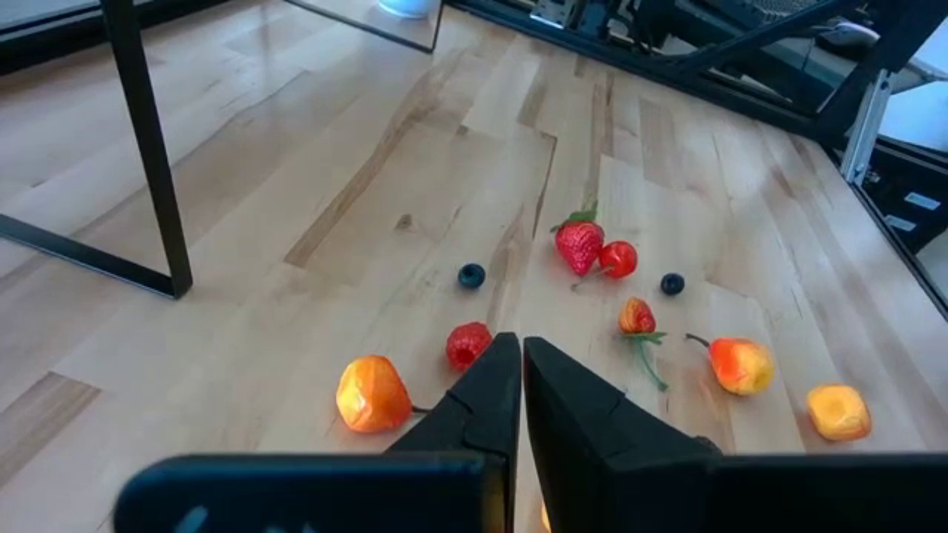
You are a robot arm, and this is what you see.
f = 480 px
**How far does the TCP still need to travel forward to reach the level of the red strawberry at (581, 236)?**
21.5 centimetres

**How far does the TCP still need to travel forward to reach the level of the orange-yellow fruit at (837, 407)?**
13.1 centimetres

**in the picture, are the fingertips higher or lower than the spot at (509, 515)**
Higher

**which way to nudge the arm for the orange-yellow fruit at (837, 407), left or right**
Right

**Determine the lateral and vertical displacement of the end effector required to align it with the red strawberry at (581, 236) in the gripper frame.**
Right 5.8 centimetres, down 3.3 centimetres

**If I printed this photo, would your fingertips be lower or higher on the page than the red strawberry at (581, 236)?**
Lower

